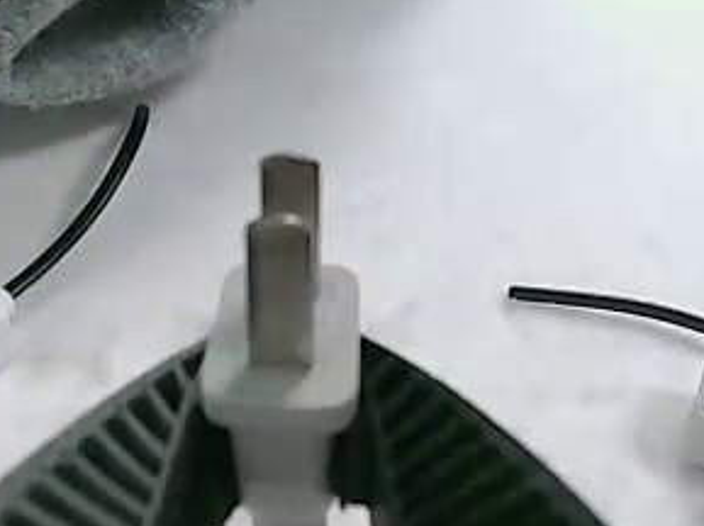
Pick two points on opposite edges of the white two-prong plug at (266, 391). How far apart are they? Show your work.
Physical span: about 1.6 cm
Endpoints: (200, 388), (355, 396)
Apparent span = sqrt((355 - 200)^2 + (396 - 388)^2) = 155 px
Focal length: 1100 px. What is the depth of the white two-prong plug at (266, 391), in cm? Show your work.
Distance = focal length * physical span / apparent span = 1100 * 1.6 / 155 = 11.4 cm
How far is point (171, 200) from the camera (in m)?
0.377
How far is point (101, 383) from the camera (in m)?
0.308
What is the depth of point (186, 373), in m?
0.119
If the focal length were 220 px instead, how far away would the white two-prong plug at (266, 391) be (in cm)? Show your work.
Distance = focal length * physical span / apparent span = 220 * 1.6 / 155 = 2.3 cm
